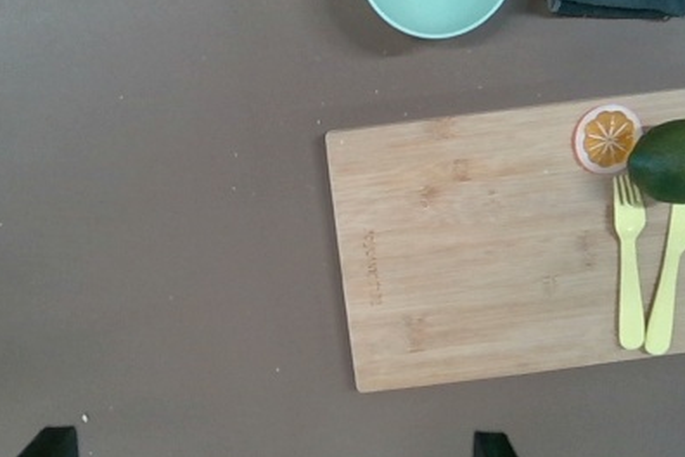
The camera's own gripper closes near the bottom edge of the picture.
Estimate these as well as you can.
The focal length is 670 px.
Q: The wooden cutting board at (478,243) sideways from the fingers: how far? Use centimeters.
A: About 14.7 centimeters to the right.
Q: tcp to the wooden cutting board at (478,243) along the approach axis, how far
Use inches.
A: Estimated 16.4 inches.
